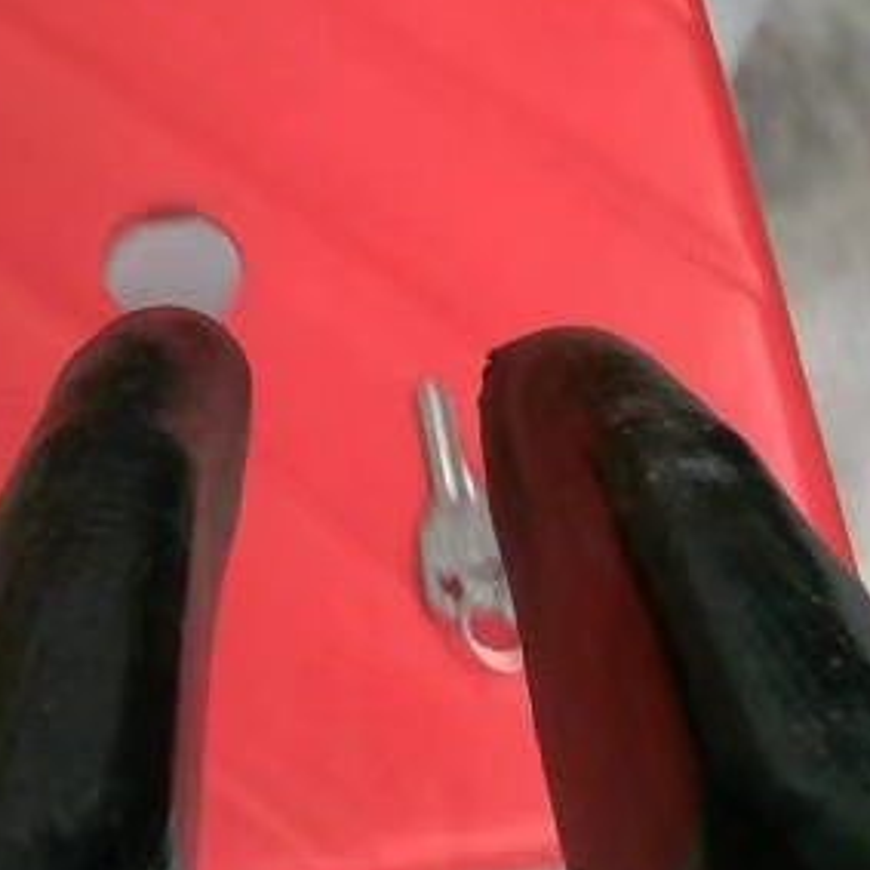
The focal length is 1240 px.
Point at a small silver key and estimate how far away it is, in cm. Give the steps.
Position in the image: (462, 573)
Edges: (418, 390), (483, 665)
Apparent size = sqrt((483 - 418)^2 + (665 - 390)^2) = 283 px
Physical size: about 5.8 cm
Distance = focal length * physical size / apparent size = 1240 * 5.8 / 283 = 25.4 cm
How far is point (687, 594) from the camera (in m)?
0.063
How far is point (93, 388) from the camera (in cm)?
7.9
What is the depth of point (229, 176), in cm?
28.7
